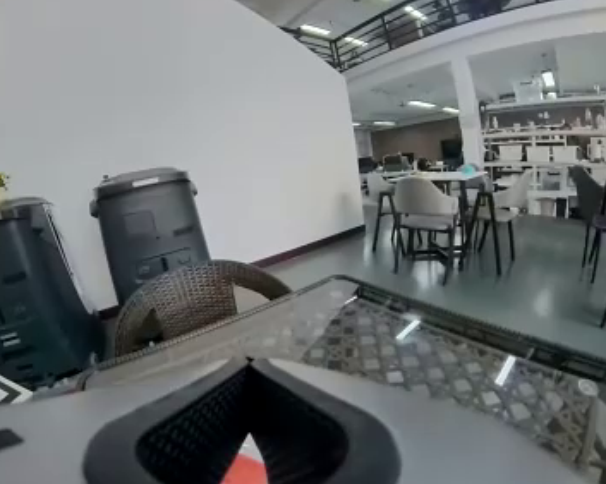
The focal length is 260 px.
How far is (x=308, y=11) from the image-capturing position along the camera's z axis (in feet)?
14.772

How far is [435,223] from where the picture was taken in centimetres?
176.1

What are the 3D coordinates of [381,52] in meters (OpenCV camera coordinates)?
(1.410, -3.066, 3.674)

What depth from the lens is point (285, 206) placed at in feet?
7.815

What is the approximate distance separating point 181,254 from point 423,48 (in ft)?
13.841

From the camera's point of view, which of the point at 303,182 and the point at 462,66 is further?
the point at 462,66

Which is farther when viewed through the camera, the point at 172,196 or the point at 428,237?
the point at 428,237

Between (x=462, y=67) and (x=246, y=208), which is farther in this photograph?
(x=462, y=67)

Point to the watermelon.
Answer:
(239,474)

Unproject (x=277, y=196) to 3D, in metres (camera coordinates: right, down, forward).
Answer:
(-0.227, -0.410, 2.304)

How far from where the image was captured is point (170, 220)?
1.173 metres

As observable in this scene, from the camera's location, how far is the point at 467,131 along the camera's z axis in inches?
125.40

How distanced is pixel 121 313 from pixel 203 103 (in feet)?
5.742

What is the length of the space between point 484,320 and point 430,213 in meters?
0.728

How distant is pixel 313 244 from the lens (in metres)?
2.668

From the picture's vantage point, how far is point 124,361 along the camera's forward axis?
371 millimetres

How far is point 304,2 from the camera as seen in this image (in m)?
4.296

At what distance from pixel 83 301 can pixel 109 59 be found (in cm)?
164.5
